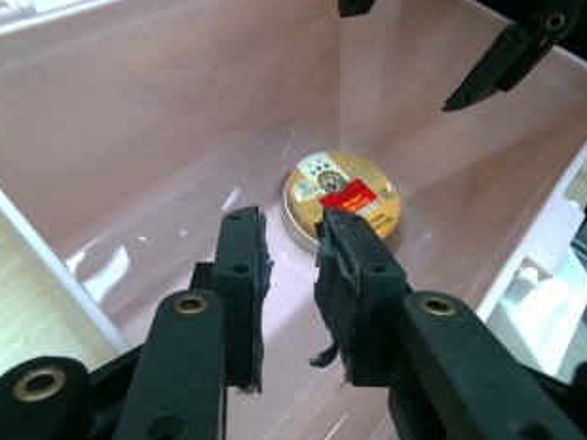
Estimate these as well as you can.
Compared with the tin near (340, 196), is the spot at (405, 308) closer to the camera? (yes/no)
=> yes
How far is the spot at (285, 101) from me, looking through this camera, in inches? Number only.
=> 11.8
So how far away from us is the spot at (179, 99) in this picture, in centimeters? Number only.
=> 21.3
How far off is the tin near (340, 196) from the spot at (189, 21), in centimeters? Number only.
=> 12.6
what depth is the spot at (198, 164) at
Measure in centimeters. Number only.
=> 27.0
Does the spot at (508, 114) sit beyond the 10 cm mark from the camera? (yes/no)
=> yes
